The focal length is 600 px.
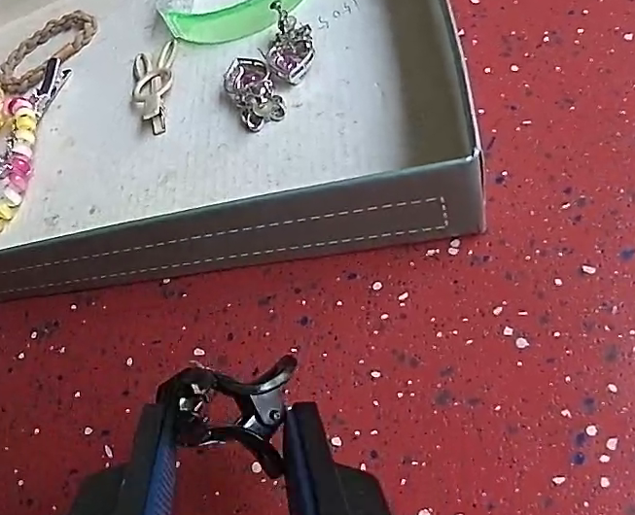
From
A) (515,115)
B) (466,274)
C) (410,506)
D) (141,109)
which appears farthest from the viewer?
(141,109)

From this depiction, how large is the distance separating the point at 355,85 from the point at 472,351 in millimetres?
103

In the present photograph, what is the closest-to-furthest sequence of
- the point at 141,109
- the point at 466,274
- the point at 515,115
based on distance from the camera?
the point at 466,274, the point at 515,115, the point at 141,109

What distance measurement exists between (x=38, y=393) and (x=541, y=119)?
7.63 inches

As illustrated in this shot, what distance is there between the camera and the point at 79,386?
18.5 centimetres

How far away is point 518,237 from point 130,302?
12.7cm

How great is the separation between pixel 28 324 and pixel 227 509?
0.352 ft

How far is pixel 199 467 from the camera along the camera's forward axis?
16.1 centimetres

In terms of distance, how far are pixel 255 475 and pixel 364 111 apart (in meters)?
0.122

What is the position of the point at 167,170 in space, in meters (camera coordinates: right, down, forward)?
(-0.054, -0.032, 0.213)

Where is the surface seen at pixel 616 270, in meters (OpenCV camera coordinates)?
(0.085, 0.003, 0.155)

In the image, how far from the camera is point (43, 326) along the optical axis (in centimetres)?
20.0

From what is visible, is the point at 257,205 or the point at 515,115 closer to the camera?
the point at 257,205

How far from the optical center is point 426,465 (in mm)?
146

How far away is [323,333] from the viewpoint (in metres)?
0.171

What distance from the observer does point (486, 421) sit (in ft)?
0.482

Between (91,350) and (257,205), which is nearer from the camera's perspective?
(257,205)

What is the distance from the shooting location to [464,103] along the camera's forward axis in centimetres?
15.4

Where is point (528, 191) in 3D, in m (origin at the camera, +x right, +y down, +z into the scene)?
(0.065, -0.020, 0.174)

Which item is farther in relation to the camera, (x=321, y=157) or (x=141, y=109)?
(x=141, y=109)

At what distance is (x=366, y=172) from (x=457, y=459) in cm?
9.2

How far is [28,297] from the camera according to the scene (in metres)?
0.209

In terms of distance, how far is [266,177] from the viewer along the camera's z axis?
199 mm
